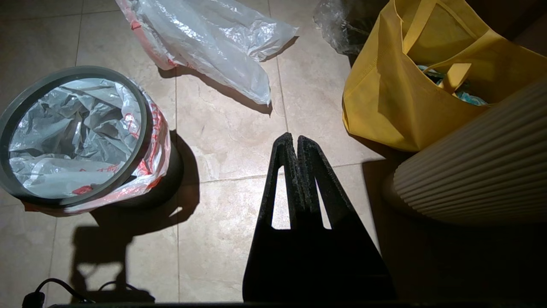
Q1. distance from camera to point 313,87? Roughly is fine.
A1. 31 in.

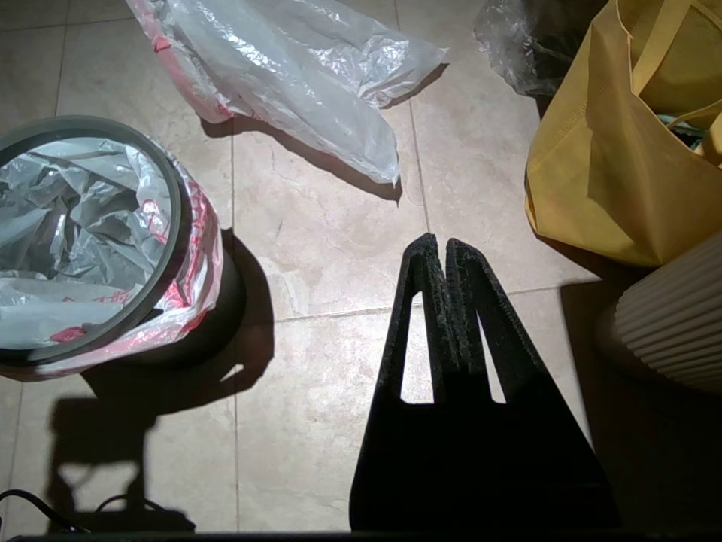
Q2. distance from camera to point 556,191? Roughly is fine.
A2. 26 in.

